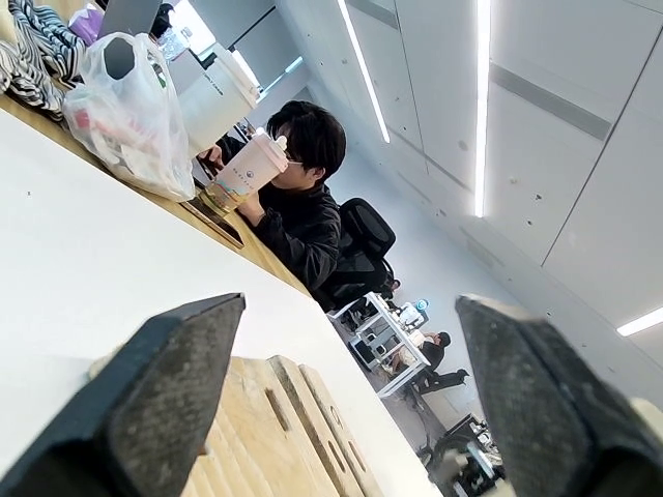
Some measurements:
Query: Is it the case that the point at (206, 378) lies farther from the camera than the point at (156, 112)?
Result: No.
